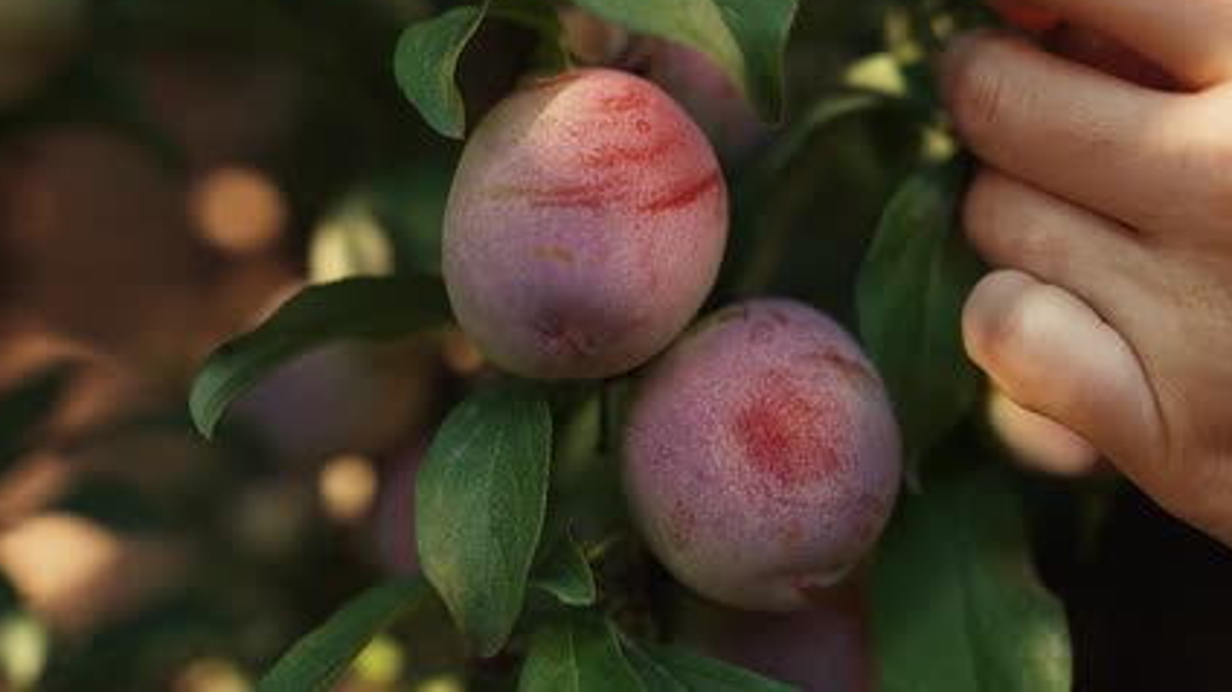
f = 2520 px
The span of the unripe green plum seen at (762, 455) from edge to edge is 41 millimetres.
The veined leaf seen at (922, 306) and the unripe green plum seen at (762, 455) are 41 millimetres apart.
